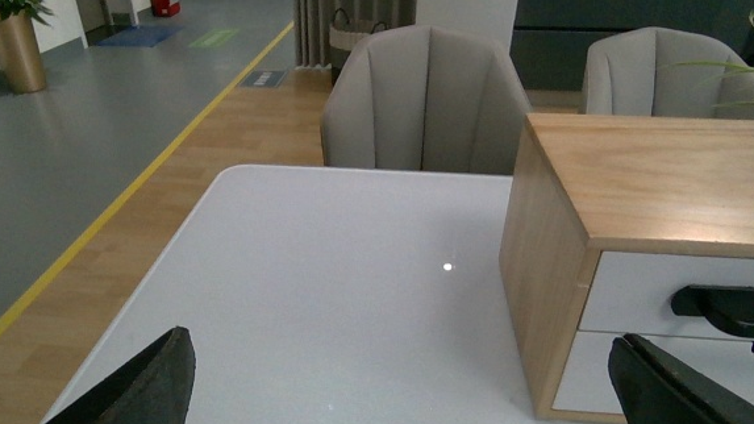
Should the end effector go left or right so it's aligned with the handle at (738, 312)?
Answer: right
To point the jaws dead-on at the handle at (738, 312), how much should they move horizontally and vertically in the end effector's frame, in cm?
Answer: 26.8 cm to the right and 16.2 cm down
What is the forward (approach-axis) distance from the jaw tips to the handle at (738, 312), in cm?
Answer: 21.7 cm
